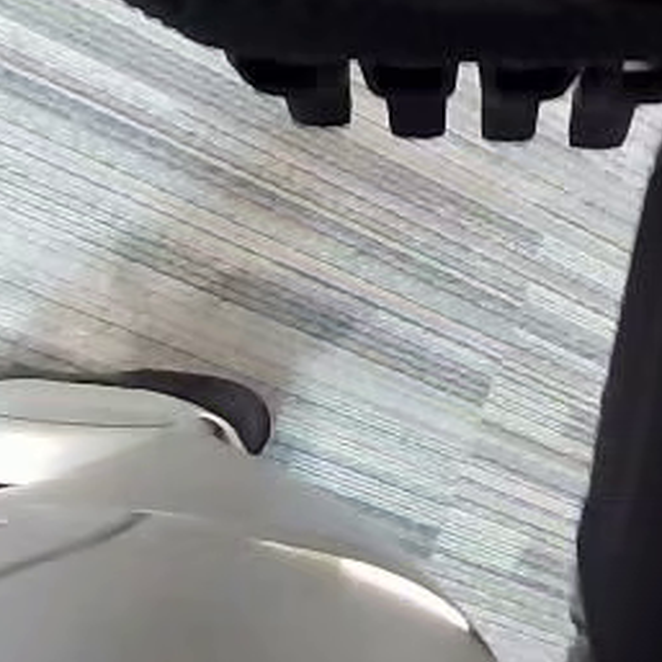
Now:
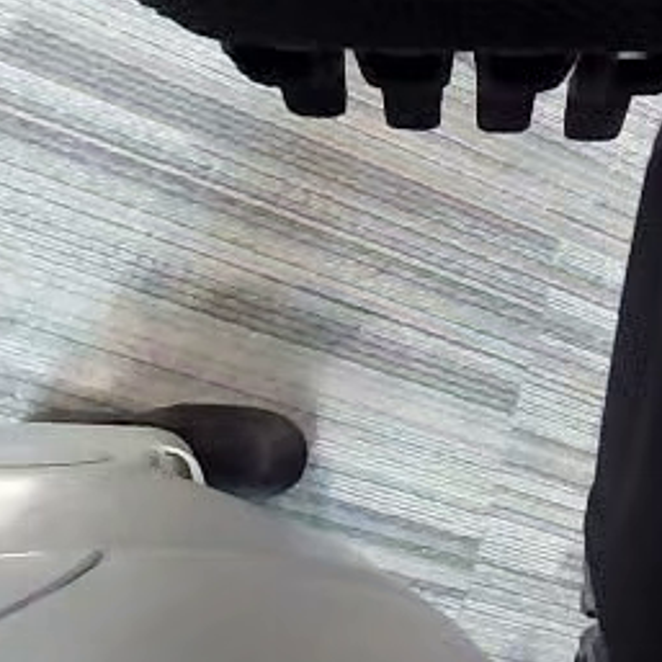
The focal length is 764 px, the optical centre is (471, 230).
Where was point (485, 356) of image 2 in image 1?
[459, 346]
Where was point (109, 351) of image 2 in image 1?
[77, 310]
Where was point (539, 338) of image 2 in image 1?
[514, 332]
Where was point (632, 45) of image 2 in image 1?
on the gripper
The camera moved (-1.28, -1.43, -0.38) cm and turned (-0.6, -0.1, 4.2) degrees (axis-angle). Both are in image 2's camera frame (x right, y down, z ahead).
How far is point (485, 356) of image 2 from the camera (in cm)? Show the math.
Match in image 1: (459, 346)
Lens distortion: small
Corrected for the turn = (459, 346) rotated by (0.6, 0.1, -4.2) degrees = (469, 338)
Disparity in y = 338 - 356 = -18 px
Pixels from centre = 338 - 230 = 108 px
Depth = (focal length * move down - pixels from centre * move ahead) / disparity = (764 * (-1.43) - 108 * (-0.38)) / (-18) = (-1092.52 - (-41.04)) / (-18) = -1051.48 / (-18) = 58.4 cm
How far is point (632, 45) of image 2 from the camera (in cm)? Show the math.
Match in image 1: it moves with the camera, so can't triangulate
Depth: about 6.4 cm
